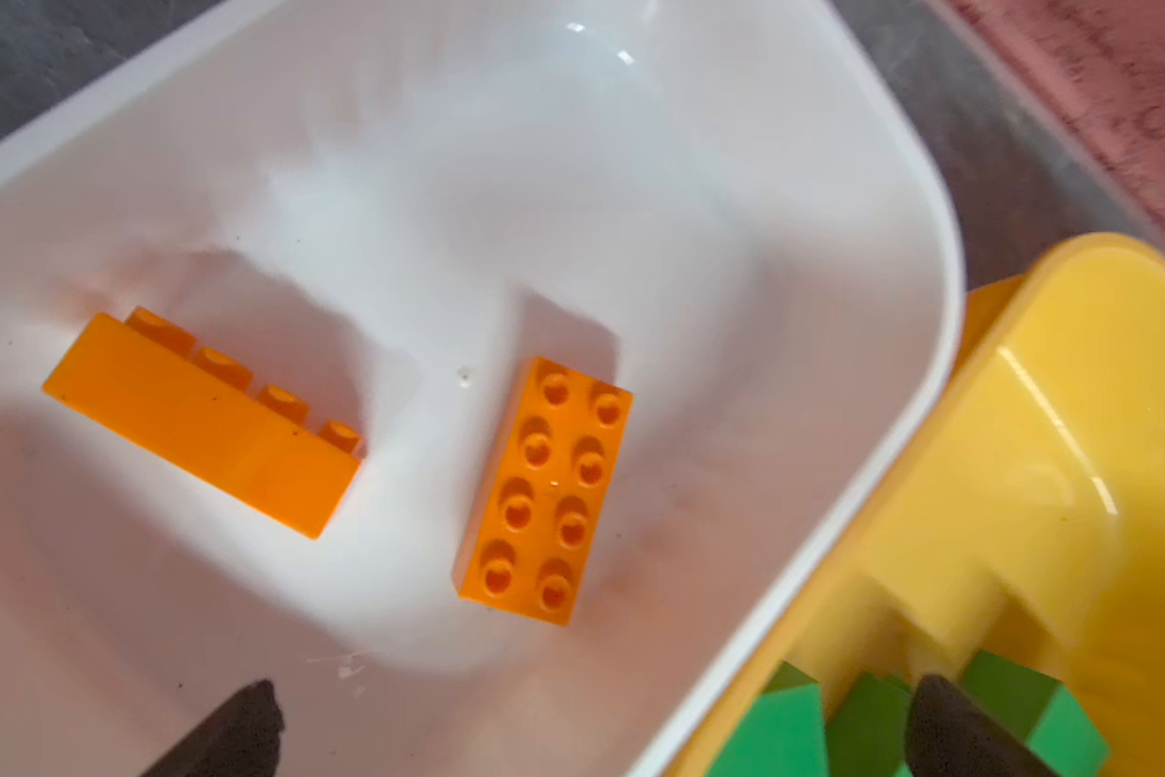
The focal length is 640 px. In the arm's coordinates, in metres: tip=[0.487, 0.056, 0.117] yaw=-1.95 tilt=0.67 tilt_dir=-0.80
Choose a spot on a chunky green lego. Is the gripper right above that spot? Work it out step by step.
Chunky green lego: at (767, 775)
Where the gripper would land: (497, 601)
Error right in the image ≈ 0.073 m
Error up in the image ≈ -0.046 m
Image right, in the arm's axes = (cos(yaw), sin(yaw)) = (cos(-1.95), sin(-1.95)) = (-0.370, -0.929)
Image up, in the arm's axes = (-sin(yaw), cos(yaw)) = (0.929, -0.370)
Move = error right × image right + error up × image up = 0.073 × (-0.370, -0.929) + (-0.046) × (0.929, -0.370) = (-0.070, -0.051) m
Target = tip + move = (0.487, 0.056) + (-0.070, -0.051) = (0.417, 0.005) m
Distance to move = √((-0.070)² + (-0.051)²) = 0.087 m
Lined up (within 0.02 m)? 0.087 ≥ 0.02, so no
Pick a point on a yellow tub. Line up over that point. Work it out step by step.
Yellow tub: at (1095, 527)
Where the gripper would land: (497, 601)
Error right in the image ≈ 0.248 m
Error up in the image ≈ 0.004 m
Image right, in the arm's axes = (cos(yaw), sin(yaw)) = (cos(-1.95), sin(-1.95)) = (-0.370, -0.929)
Image up, in the arm's axes = (-sin(yaw), cos(yaw)) = (0.929, -0.370)
Move = error right × image right + error up × image up = 0.248 × (-0.370, -0.929) + 0.004 × (0.929, -0.370) = (-0.088, -0.232) m
Target = tip + move = (0.487, 0.056) + (-0.088, -0.232) = (0.399, -0.176) m
Distance to move = √((-0.088)² + (-0.232)²) = 0.248 m
Lined up already (within 0.02 m)? 0.248 ≥ 0.02, so no
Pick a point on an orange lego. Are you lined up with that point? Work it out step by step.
Orange lego: at (161, 389)
Where the gripper would land: (497, 601)
Error right in the image ≈ -0.076 m
Error up in the image ≈ 0.050 m
Image right, in the arm's axes = (cos(yaw), sin(yaw)) = (cos(-1.95), sin(-1.95)) = (-0.370, -0.929)
Image up, in the arm's axes = (-sin(yaw), cos(yaw)) = (0.929, -0.370)
Move = error right × image right + error up × image up = -0.076 × (-0.370, -0.929) + 0.050 × (0.929, -0.370) = (0.075, 0.052) m
Target = tip + move = (0.487, 0.056) + (0.075, 0.052) = (0.562, 0.108) m
Distance to move = √(0.075² + 0.052²) = 0.091 m
Lined up (within 0.02 m)? 0.091 ≥ 0.02, so no
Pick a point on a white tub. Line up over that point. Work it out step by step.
White tub: at (539, 125)
Where the gripper would land: (497, 601)
Error right in the image ≈ 0.015 m
Error up in the image ≈ 0.132 m
Image right, in the arm's axes = (cos(yaw), sin(yaw)) = (cos(-1.95), sin(-1.95)) = (-0.370, -0.929)
Image up, in the arm's axes = (-sin(yaw), cos(yaw)) = (0.929, -0.370)
Move = error right × image right + error up × image up = 0.015 × (-0.370, -0.929) + 0.132 × (0.929, -0.370) = (0.117, -0.063) m
Target = tip + move = (0.487, 0.056) + (0.117, -0.063) = (0.604, -0.007) m
Distance to move = √(0.117² + (-0.063)²) = 0.133 m
Lined up already (within 0.02 m)? 0.133 ≥ 0.02, so no
